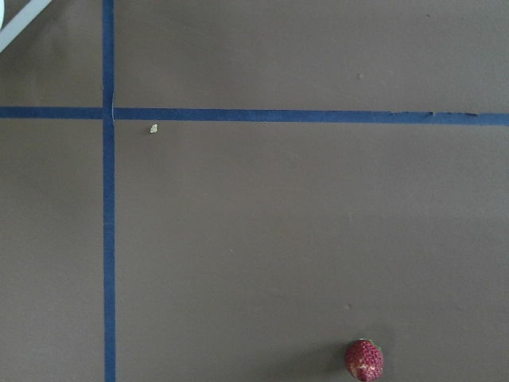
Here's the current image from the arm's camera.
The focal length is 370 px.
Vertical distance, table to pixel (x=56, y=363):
0 centimeters
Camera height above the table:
31 centimeters
